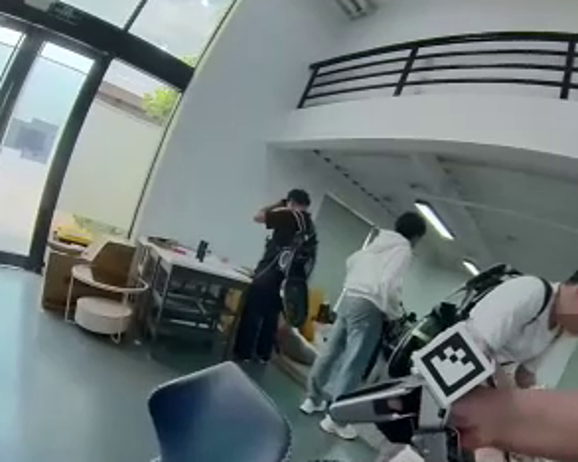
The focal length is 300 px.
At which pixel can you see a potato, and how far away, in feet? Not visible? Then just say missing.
missing

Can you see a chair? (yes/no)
Yes.

